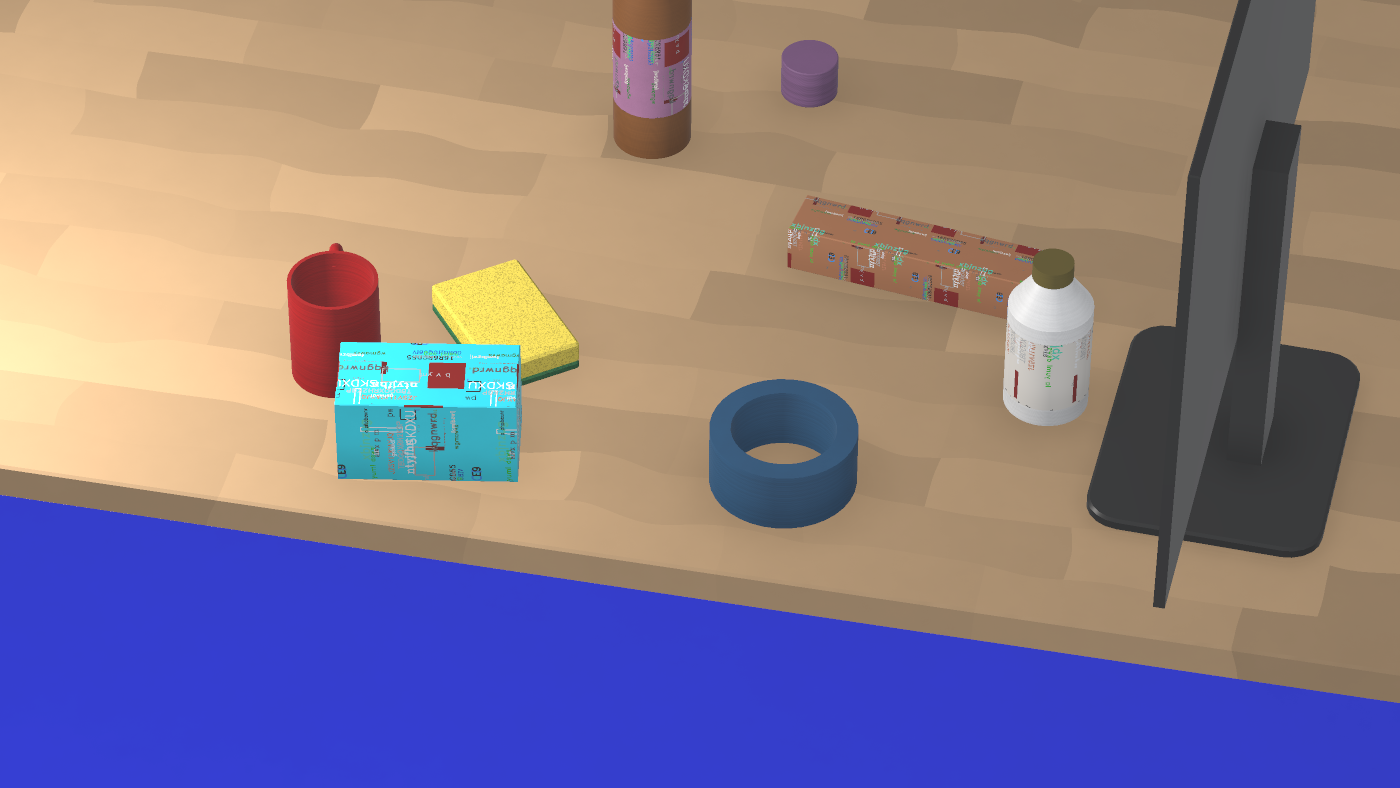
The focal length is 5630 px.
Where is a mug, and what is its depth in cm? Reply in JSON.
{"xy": [329, 314], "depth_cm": 405.3}
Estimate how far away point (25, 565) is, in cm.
527.8
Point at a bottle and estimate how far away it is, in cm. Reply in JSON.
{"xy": [1048, 343], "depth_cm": 403.5}
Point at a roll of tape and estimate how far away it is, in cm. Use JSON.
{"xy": [783, 483], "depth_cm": 397.5}
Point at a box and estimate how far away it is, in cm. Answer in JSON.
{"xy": [907, 256], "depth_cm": 417.1}
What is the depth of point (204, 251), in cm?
423.0
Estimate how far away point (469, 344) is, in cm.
404.2
